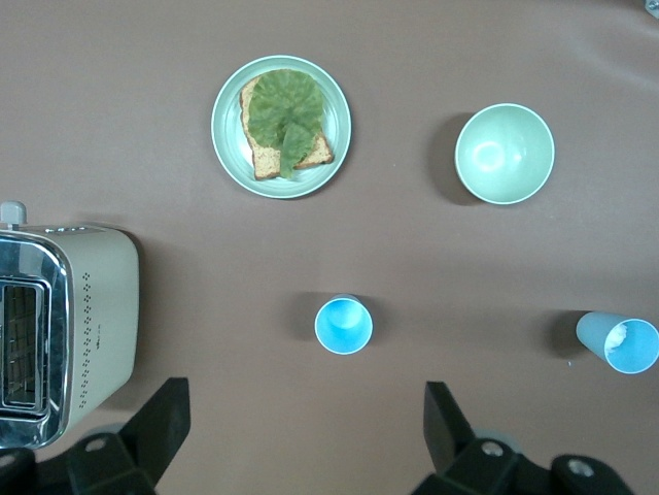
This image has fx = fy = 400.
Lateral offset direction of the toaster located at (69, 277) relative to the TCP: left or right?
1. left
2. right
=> 1.
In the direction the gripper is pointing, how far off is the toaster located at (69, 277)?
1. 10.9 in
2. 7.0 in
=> 1.
